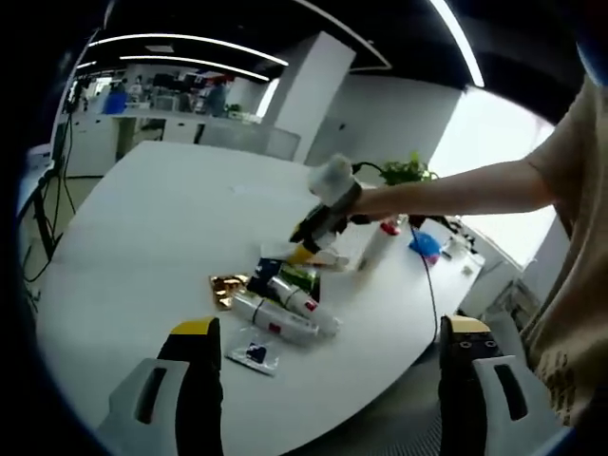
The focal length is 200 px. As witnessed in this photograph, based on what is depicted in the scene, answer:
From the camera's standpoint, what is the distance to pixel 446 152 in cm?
200.1

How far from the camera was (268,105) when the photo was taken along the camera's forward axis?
2482 mm

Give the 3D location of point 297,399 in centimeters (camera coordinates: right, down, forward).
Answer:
(-3.0, 18.5, 16.7)

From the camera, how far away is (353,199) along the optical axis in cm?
31.9

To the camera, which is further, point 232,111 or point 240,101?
point 240,101

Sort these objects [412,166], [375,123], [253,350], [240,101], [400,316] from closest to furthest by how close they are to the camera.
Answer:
1. [253,350]
2. [400,316]
3. [412,166]
4. [375,123]
5. [240,101]

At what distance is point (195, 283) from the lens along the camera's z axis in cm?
24.1

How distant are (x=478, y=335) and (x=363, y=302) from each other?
301 mm

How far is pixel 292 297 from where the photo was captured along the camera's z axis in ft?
0.88

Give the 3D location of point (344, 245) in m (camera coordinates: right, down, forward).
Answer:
(0.052, 0.032, 0.528)

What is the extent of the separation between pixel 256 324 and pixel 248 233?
0.720 ft

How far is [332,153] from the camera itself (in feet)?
10.65

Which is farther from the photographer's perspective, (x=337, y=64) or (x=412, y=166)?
(x=337, y=64)

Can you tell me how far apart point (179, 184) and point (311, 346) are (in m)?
0.52

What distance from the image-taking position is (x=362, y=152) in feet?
9.33

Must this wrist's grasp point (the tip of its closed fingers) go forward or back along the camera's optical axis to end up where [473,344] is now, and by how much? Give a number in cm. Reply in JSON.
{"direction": "back", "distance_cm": 5.9}

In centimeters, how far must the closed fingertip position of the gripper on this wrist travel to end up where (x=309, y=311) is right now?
14.6

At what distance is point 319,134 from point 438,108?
2175 mm

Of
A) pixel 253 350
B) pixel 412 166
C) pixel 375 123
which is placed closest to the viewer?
pixel 253 350

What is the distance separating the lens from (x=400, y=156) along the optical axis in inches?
96.16

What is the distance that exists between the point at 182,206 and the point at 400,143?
2.72 meters

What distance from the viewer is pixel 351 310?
1.088 ft

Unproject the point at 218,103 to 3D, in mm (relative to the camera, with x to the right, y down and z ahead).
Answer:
(-2017, -2489, 2849)

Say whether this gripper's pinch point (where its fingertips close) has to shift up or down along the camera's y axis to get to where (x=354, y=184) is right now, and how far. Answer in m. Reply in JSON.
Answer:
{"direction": "up", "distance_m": 0.127}

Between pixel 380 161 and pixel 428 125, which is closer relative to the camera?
pixel 428 125

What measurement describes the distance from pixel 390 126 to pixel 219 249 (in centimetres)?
289.7

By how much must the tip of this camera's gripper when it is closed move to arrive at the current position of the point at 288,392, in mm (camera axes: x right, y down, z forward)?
(-38, 128, 46)
